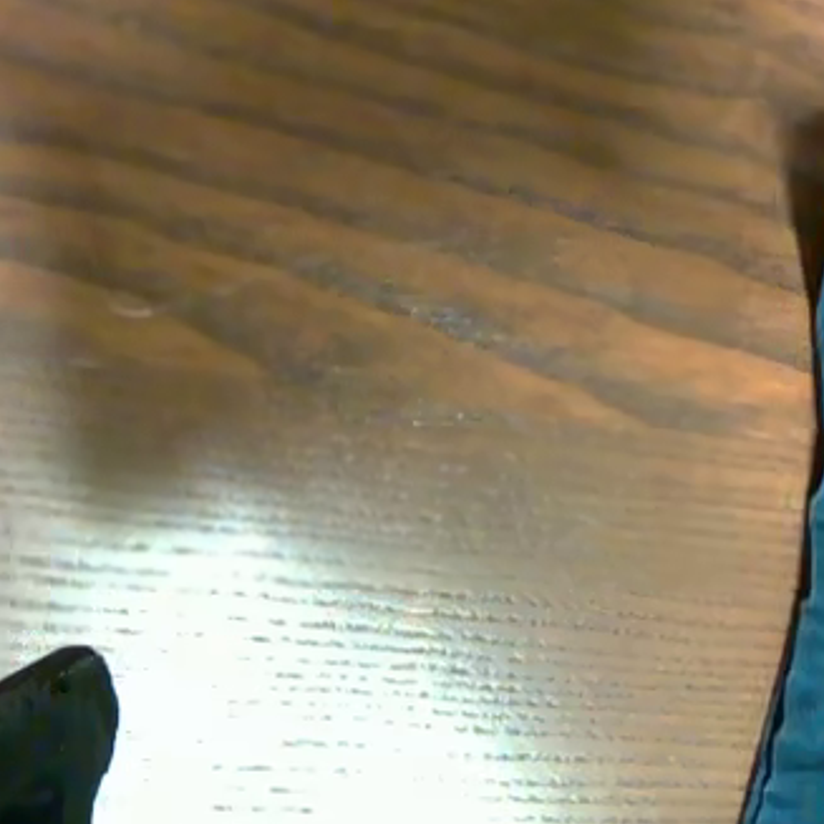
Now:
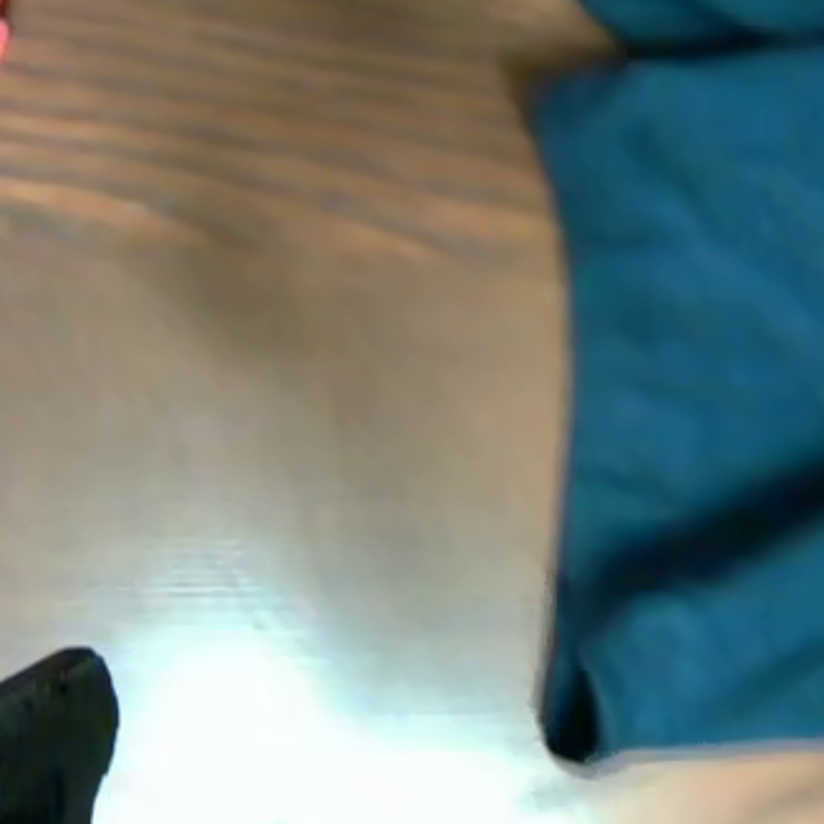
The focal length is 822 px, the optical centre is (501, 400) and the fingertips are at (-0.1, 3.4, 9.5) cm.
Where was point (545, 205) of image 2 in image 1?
[801, 345]
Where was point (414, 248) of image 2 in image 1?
[585, 402]
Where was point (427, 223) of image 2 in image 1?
[611, 362]
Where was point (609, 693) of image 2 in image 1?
out of view
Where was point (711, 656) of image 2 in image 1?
out of view
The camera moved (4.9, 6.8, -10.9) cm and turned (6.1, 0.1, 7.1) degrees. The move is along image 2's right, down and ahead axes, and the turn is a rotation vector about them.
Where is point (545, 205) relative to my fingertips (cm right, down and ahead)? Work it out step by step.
Same point in image 1: (801, 345)
Lens distortion: small
With the camera's turn undone = (801, 345) rotated by (-6.1, -0.1, -7.1) degrees = (795, 396)
Disparity in x = 795 − 545 = 250 px
Pixels from centre = 795 − 501 = 294 px
Depth = (focal length × move right − pixels from centre × move ahead) / disparity = (822 × 4.9 − 294 × (-10.9)) / 250 = (4027.8 − (-3204.6)) / 250 = 7232.4 / 250 = 28.9 cm
Right of the camera = (x − centre x) × depth / focal length = (545 − 501) × 28.9 / 822 = 1.5 cm
Down from the camera = (y − centre y) × depth / focal length = (205 − 400) × 28.9 / 822 = -6.9 cm
From the fingertips = (right, down, depth) − fingertips = (1.5, -6.9, 28.9) − (-0.1, 3.4, 9.5) = (1.6, -10.3, 19.4) cm
Between the fingers? no
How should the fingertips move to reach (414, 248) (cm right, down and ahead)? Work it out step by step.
Same point in image 1: (585, 402)
Lens distortion: small
With the camera's turn undone = (585, 402) rotated by (-6.1, -0.1, -7.1) degrees = (589, 479)
Disparity in y = 479 − 248 = 231 px
Pixels from centre = 479 − 400 = 79 px
Depth = (focal length × move down − pixels from centre × move ahead) / disparity = (822 × 6.8 − 79 × (-10.9)) / 231 = (5589.6 − (-861.1)) / 231 = 6450.7 / 231 = 27.9 cm
Right of the camera = (x − centre x) × depth / focal length = (414 − 501) × 27.9 / 822 = -3.0 cm
Down from the camera = (y − centre y) × depth / focal length = (248 − 400) × 27.9 / 822 = -5.2 cm
From the fingertips = (right, down, depth) − fingertips = (-3.0, -5.2, 27.9) − (-0.1, 3.4, 9.5) = (-2.9, -8.6, 18.4) cm
Between the fingers? no
